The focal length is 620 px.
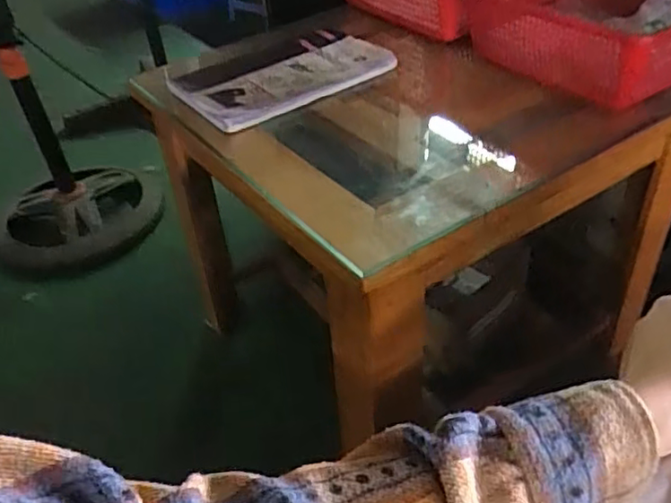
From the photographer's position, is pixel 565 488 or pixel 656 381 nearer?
pixel 565 488

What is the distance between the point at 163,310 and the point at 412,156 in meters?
0.61

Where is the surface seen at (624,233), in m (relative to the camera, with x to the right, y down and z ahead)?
(0.494, -0.030, 1.099)

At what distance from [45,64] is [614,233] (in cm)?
129.3

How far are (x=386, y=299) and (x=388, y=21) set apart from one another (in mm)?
512

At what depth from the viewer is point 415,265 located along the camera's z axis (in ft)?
1.78

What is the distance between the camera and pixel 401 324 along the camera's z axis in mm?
615

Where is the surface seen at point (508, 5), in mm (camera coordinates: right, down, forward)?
(208, -299, 777)

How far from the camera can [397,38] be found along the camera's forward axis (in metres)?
0.91

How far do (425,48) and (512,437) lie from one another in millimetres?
694

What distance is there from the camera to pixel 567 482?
0.934ft

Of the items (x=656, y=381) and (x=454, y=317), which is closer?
(x=656, y=381)

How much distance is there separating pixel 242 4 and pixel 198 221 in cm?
174.0

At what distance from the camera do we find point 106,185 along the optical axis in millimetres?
1461

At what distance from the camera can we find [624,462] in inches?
11.65

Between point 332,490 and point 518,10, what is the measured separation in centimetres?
68.6

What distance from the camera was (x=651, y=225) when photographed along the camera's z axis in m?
0.84

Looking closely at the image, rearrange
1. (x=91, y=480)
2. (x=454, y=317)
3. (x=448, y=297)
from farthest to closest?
(x=448, y=297) → (x=454, y=317) → (x=91, y=480)

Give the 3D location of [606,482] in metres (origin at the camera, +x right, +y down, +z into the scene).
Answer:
(0.125, 0.108, 0.294)

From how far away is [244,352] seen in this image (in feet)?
3.76

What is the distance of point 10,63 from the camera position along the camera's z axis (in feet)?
4.13

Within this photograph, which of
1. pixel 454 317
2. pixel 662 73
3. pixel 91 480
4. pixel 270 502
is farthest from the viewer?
pixel 454 317
